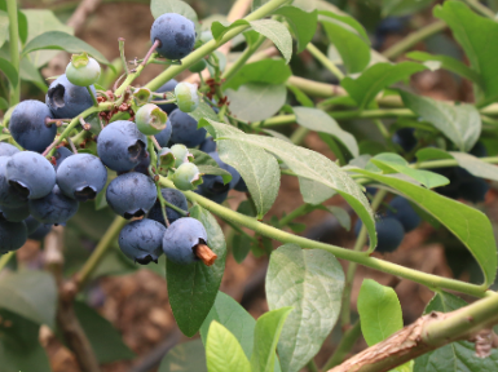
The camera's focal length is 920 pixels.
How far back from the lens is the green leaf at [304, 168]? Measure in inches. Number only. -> 11.2
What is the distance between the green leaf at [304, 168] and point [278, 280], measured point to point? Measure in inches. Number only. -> 1.6
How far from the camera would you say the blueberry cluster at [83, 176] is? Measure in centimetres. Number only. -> 29.4
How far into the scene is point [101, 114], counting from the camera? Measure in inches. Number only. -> 12.4
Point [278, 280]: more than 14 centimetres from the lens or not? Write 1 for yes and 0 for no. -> 1
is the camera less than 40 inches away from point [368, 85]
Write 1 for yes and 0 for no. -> 1
